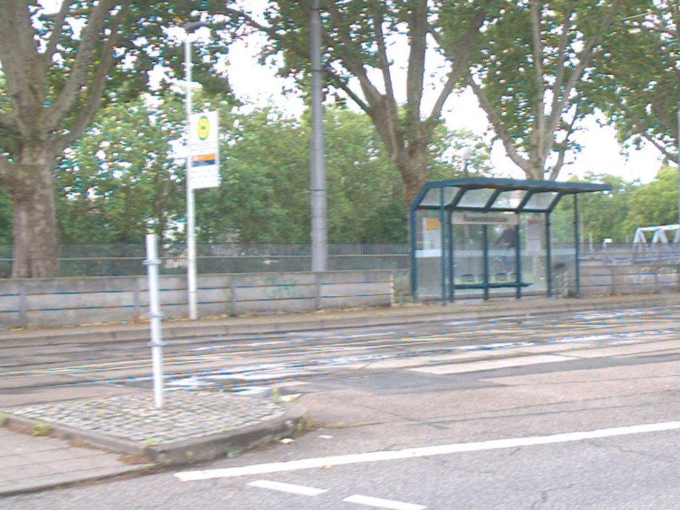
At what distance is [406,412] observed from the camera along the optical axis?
9.59 meters

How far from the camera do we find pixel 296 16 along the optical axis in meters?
32.8

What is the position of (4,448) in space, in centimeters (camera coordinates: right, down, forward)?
(-211, 117, 783)

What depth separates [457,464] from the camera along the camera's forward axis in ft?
24.7

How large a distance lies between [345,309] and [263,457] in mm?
15267

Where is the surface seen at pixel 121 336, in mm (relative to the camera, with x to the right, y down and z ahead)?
(-3145, 1135, 17775)

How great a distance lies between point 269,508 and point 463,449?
78.4 inches

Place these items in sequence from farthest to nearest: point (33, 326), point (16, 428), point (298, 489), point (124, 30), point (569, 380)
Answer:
point (124, 30) > point (33, 326) > point (569, 380) > point (16, 428) > point (298, 489)

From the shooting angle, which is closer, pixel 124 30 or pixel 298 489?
pixel 298 489

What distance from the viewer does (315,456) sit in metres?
7.78

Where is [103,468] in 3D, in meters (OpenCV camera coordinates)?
(-1.41, 1.23, 7.36)

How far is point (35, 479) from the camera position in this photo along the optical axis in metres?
7.03

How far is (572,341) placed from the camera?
1535cm

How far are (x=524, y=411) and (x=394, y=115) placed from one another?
23.1 m

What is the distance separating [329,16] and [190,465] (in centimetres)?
3060

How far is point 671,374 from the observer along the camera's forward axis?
467 inches

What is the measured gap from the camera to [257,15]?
33283mm

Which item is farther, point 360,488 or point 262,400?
point 262,400

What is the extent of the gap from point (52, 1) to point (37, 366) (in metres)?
19.2

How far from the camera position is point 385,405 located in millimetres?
9879

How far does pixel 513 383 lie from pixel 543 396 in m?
0.76

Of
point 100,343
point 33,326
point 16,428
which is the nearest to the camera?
point 16,428
